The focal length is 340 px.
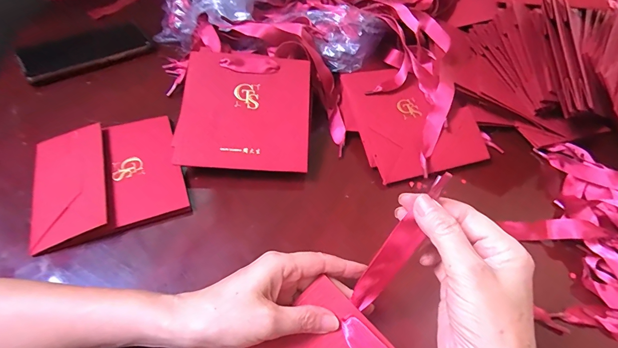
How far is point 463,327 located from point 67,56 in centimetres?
63.5

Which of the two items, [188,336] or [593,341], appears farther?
[593,341]

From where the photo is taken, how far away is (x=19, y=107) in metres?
0.428

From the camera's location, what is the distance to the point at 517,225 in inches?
13.85

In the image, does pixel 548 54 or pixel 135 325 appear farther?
pixel 548 54

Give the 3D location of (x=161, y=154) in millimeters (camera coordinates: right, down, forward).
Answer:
(-162, -22, 372)

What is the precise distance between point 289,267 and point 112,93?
0.390 meters

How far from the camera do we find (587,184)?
0.395 metres

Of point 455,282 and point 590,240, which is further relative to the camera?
point 590,240

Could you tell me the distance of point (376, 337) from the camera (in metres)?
0.247

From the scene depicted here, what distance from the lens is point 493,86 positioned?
0.432 metres

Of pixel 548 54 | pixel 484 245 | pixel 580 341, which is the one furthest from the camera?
pixel 548 54

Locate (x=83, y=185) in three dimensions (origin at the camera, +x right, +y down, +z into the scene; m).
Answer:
(-0.221, 0.012, 0.333)

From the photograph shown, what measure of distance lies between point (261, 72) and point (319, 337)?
0.285m

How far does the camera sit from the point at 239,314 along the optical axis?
0.747 feet

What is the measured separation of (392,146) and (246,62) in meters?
0.196

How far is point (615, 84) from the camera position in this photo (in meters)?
0.394

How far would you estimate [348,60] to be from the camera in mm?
443

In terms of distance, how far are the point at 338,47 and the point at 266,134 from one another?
156 mm

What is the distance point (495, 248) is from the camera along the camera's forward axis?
0.214 meters

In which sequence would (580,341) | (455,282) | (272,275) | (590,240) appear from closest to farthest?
(455,282) → (272,275) → (580,341) → (590,240)

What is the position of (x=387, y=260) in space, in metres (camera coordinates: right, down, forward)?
(0.057, 0.063, 0.247)

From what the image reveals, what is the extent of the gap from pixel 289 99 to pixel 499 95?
26.8 centimetres
